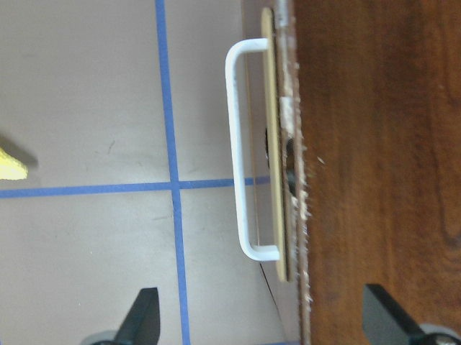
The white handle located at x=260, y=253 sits 102 mm from the gripper's fingertips.
